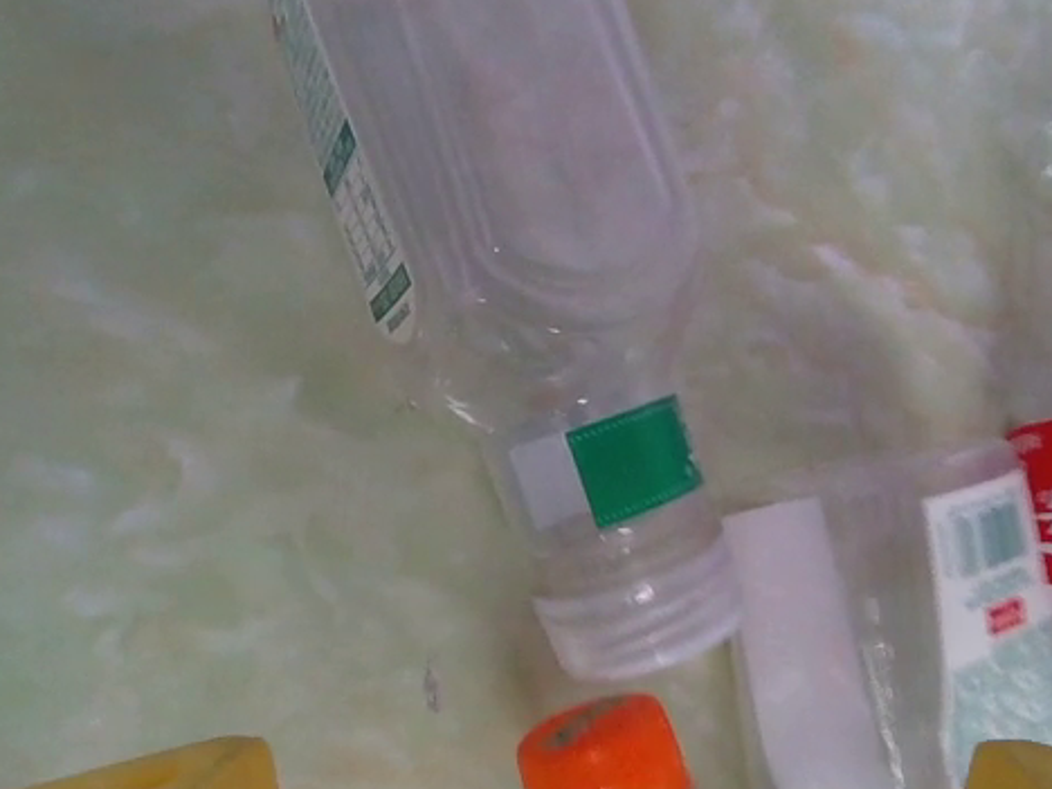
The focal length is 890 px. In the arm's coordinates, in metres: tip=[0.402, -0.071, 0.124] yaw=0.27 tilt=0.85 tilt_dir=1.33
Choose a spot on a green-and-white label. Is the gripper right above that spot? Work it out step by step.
Green-and-white label: pixel (612, 470)
Where the gripper would land: (385, 680)
Gap right in the picture ≈ 0.026 m
Gap up in the picture ≈ 0.039 m
Picture right, in the arm's axes = (cos(yaw), sin(yaw)) = (cos(0.27), sin(0.27)) = (0.964, 0.267)
Picture up, in the arm's axes = (-sin(yaw), cos(yaw)) = (-0.267, 0.964)
Move = gap right × picture right + gap up × picture up = 0.026 × (0.964, 0.267) + 0.039 × (-0.267, 0.964) = (0.015, 0.045) m
Goal = tip + move = (0.402, -0.071) + (0.015, 0.045) = (0.417, -0.026) m
Distance to move = √(0.015² + 0.045²) = 0.047 m
Lined up (within 0.02 m)? 0.047 ≥ 0.02, so no
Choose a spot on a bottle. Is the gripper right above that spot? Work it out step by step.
Bottle: pixel (477, 100)
Where the gripper would land: (385, 680)
Gap right in the picture ≈ -0.005 m, ignoring height (the point only appears right of the landing spot because of the viewpoint)
Gap up in the picture ≈ 0.099 m
Picture right, in the arm's axes = (cos(yaw), sin(yaw)) = (cos(0.27), sin(0.27)) = (0.964, 0.267)
Picture up, in the arm's axes = (-sin(yaw), cos(yaw)) = (-0.267, 0.964)
Move = gap right × picture right + gap up × picture up = -0.005 × (0.964, 0.267) + 0.099 × (-0.267, 0.964) = (-0.031, 0.094) m
Goal = tip + move = (0.402, -0.071) + (-0.031, 0.094) = (0.371, 0.023) m
Distance to move = √((-0.031)² + 0.094²) = 0.099 m
Lined up (within 0.02 m)? 0.099 ≥ 0.02, so no
